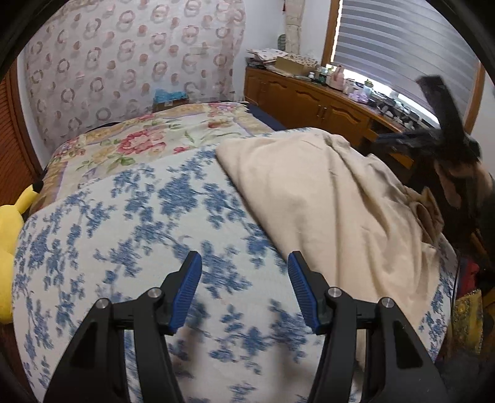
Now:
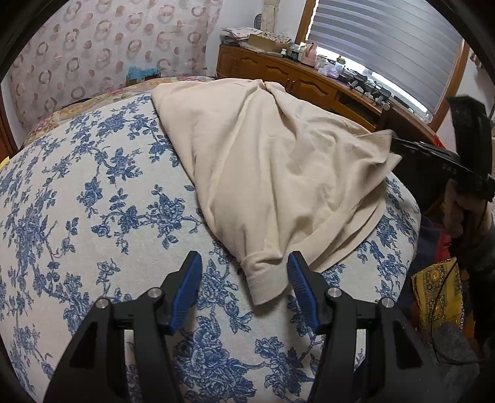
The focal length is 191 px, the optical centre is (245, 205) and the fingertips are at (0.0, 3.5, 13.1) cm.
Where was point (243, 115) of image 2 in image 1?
[332, 194]
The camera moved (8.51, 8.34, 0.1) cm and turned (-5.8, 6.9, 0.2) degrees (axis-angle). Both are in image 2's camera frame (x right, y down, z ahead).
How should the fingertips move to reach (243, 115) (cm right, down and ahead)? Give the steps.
In image 1: (332, 194)
Lens distortion: too large to triangulate
Depth by eye ≈ 21.0 cm
Right of the camera ≈ -0.3 cm
Down from the camera ≈ -10.7 cm
From the fingertips = (right, down, depth) - fingertips = (-0.3, -10.7, 21.0) - (0.0, 3.5, 13.1) = (-0.3, -14.2, 7.9) cm
Between the fingers? no
